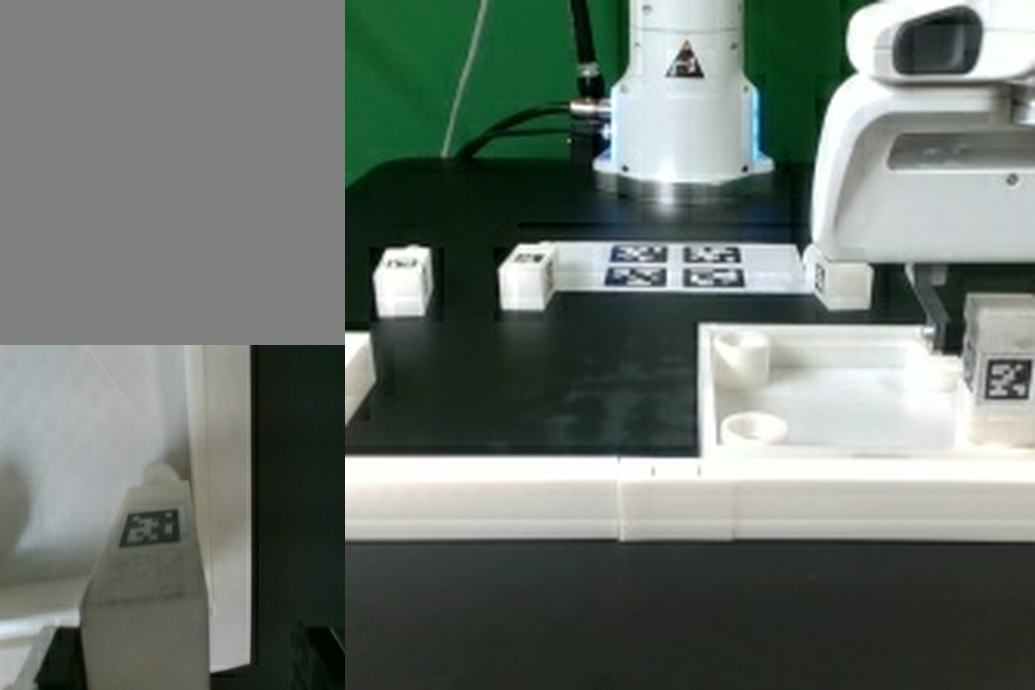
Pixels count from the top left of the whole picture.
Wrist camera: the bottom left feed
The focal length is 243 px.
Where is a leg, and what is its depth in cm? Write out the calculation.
Position in the image: (150, 576)
Endpoints: (91, 576), (203, 576)
Size in the image = 203 - 91 = 112 px
Physical size: about 2.7 cm
Distance from the camera = focal length * physical size / size in the image = 243 * 2.7 / 112 = 5.9 cm
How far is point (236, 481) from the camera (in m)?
0.117
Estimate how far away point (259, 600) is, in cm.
15.9
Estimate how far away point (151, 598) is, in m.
0.054
